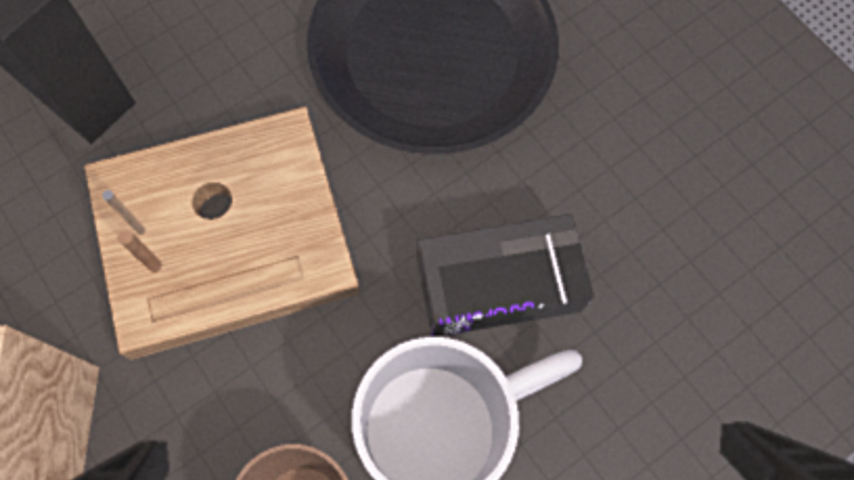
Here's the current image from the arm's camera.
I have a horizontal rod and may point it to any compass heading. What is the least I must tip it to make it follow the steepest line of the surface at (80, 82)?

90°

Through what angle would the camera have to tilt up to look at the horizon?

71°

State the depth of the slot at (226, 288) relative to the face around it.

4 millimetres

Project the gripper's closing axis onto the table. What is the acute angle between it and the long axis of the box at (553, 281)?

8°

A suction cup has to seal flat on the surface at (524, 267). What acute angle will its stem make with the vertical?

0°

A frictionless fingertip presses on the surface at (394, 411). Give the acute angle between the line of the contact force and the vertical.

0°

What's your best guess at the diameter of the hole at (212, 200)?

22 millimetres

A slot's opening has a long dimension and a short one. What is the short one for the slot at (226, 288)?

14 millimetres

